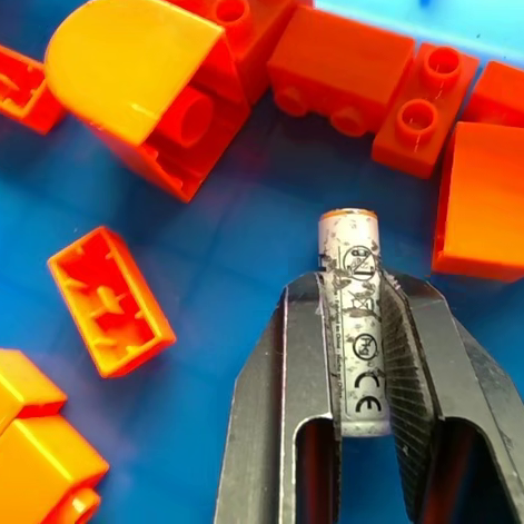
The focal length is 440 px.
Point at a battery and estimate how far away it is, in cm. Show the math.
Pixel: (348, 231)
Edges: (347, 209), (359, 436)
Apparent size = √((359 - 347)² + (436 - 209)²) = 227 px
Actual size ≈ 4.7 cm
Depth = focal length · actual size / apparent size = 440 · 4.7 / 227 = 9.1 cm
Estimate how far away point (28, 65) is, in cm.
12.3
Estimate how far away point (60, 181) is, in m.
0.128
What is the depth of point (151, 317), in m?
0.102
